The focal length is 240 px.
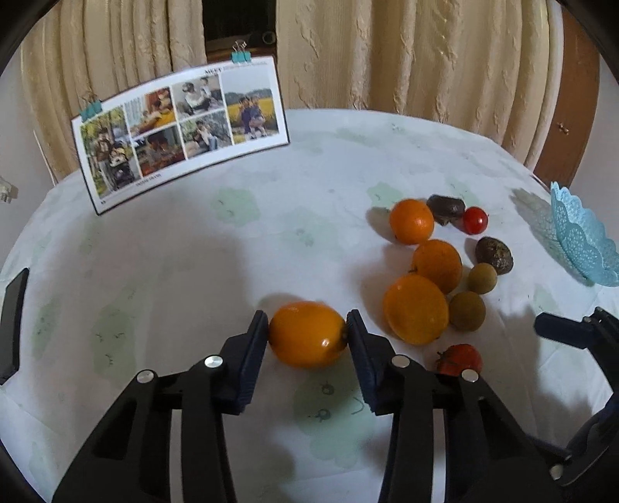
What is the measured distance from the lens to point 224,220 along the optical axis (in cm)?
20.7

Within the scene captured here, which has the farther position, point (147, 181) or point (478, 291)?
point (147, 181)

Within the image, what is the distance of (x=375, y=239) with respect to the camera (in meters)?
0.19

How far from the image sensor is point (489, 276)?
0.14m

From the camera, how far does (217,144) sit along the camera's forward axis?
27.3cm

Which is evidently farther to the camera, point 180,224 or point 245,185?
point 245,185

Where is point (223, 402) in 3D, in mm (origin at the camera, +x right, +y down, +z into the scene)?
(-27, 48, 62)

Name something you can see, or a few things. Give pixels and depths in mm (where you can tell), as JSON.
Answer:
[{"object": "light blue lace-pattern plastic basket", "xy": [580, 236]}, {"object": "standing photo collage card", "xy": [182, 131], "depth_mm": 241}, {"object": "pale green-patterned cloth", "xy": [161, 270], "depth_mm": 167}, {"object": "flat black phone", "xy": [11, 325]}]

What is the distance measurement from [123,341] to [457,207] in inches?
11.78

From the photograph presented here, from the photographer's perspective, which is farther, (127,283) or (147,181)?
(147,181)

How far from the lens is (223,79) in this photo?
234mm

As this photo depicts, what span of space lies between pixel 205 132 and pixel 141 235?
0.16m

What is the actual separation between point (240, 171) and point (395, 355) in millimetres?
261

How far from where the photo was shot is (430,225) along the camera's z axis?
17.1 centimetres

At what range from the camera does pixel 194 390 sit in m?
0.06

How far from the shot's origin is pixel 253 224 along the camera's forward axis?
202 mm

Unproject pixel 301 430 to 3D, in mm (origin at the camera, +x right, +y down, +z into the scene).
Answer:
(-3, 91, 98)
